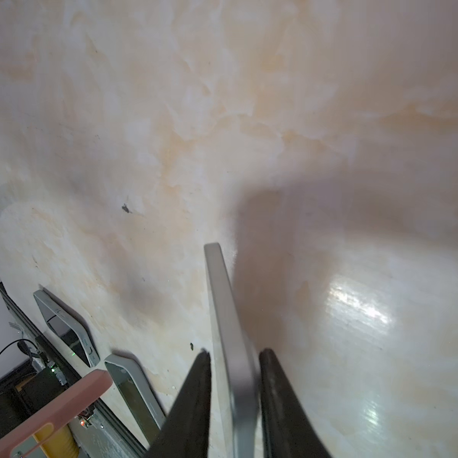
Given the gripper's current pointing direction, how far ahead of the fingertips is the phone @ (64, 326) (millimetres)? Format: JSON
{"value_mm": 212}
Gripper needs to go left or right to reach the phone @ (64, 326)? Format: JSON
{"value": "left"}
